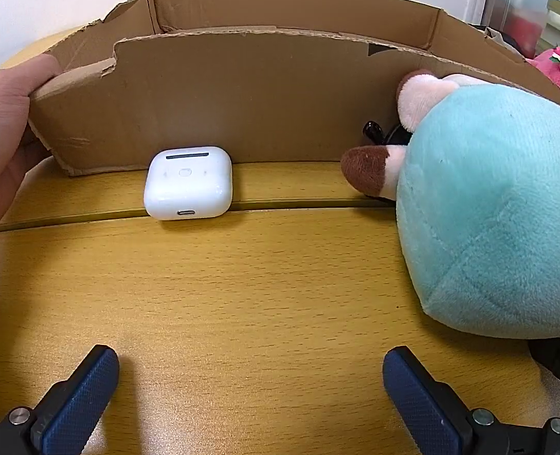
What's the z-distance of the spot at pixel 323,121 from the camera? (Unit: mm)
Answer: 150
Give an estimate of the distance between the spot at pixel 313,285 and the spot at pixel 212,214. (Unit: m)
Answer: 0.056
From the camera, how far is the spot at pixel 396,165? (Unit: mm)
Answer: 125
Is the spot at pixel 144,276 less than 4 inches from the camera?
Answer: no
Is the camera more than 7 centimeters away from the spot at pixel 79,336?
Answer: yes
